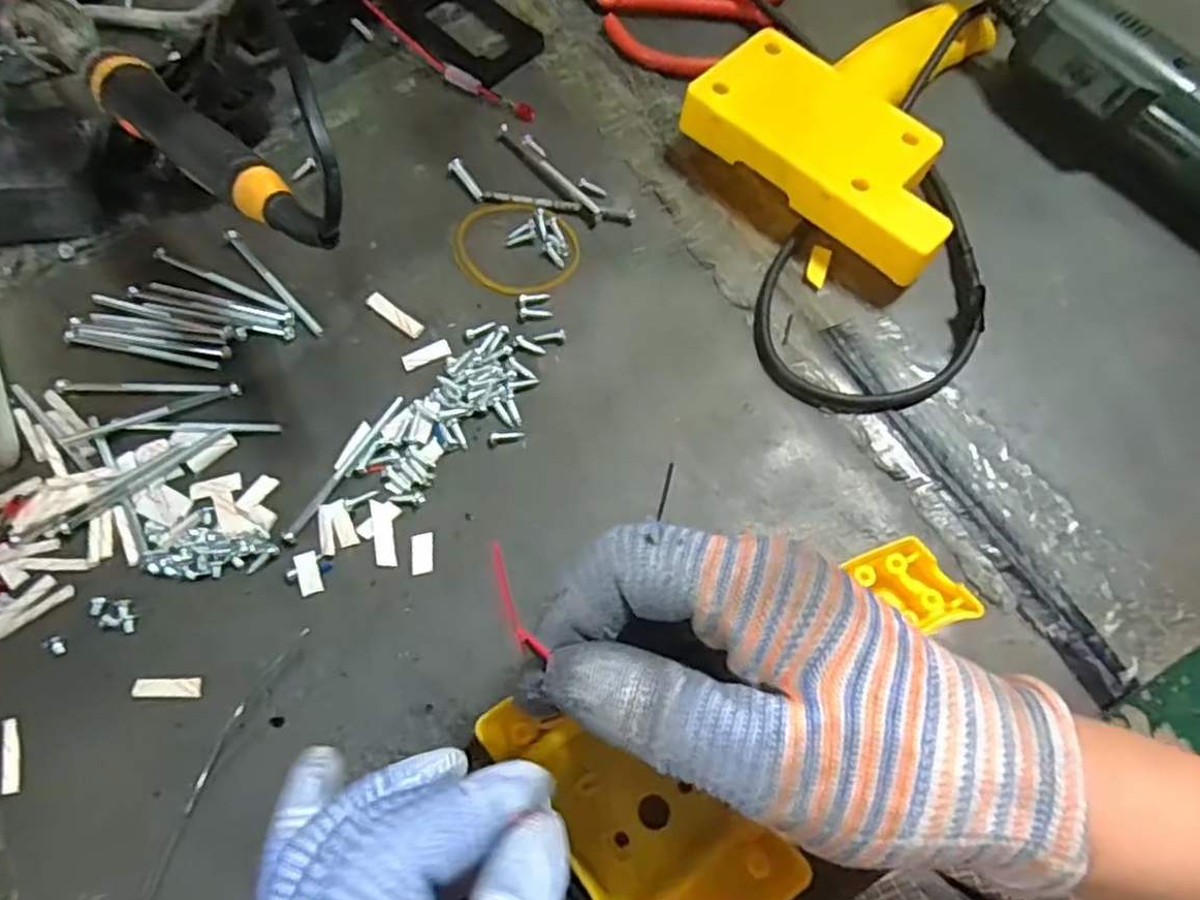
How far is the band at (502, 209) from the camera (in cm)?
33.1
